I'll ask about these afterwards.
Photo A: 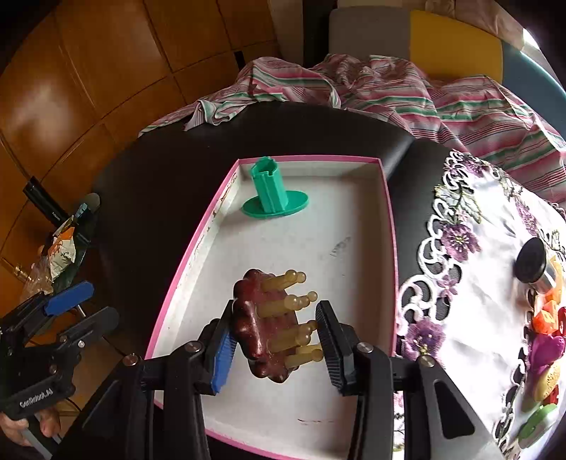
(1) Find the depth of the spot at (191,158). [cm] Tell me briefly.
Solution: Close to 39.1 cm.
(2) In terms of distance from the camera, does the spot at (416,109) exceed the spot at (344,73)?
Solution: No
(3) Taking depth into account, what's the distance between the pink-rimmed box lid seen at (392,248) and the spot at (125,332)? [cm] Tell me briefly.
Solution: About 30.3 cm apart.
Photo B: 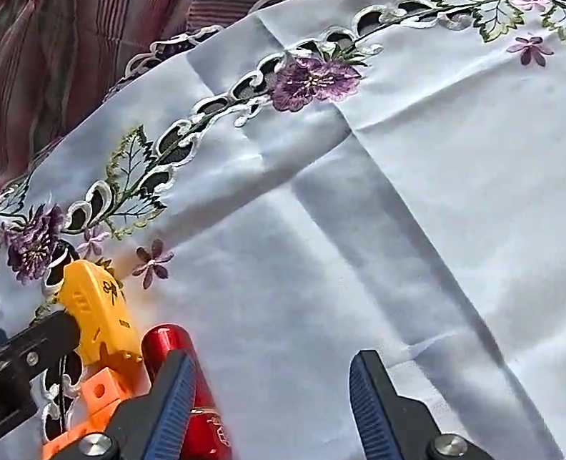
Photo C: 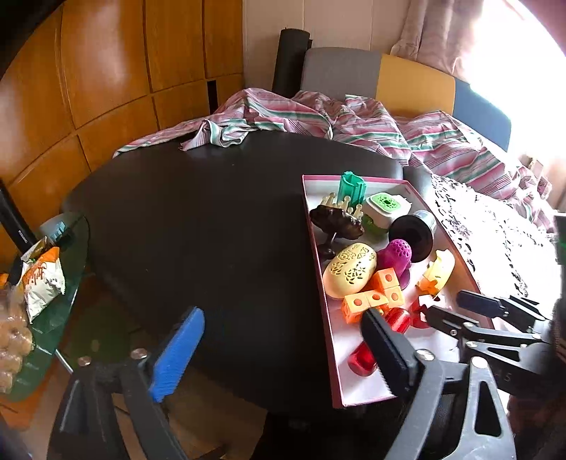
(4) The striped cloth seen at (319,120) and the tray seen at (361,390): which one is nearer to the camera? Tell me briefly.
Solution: Looks like the tray.
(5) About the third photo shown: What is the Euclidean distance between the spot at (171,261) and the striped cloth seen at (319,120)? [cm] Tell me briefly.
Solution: Straight line: 56.7 cm.
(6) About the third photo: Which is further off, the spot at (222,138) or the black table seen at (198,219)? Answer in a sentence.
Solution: The more distant is the spot at (222,138).
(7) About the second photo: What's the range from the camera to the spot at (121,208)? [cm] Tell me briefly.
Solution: 28.1 cm, roughly.
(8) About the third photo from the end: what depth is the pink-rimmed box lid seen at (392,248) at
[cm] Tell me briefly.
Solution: About 16.1 cm from the camera.
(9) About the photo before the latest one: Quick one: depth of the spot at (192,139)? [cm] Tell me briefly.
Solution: 28.6 cm from the camera.
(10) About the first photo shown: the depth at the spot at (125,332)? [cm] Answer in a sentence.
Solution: The camera is 20.5 cm from the spot at (125,332).
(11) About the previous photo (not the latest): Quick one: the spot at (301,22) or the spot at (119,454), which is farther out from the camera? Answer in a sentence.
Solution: The spot at (301,22), it's more distant.
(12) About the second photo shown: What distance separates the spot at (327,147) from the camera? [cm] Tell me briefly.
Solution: Maybe 24.1 cm.
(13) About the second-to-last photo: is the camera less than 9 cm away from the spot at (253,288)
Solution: No
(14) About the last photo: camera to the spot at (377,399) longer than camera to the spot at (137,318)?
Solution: No
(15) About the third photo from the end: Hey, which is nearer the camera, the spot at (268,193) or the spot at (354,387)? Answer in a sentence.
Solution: The spot at (354,387) sits closer.
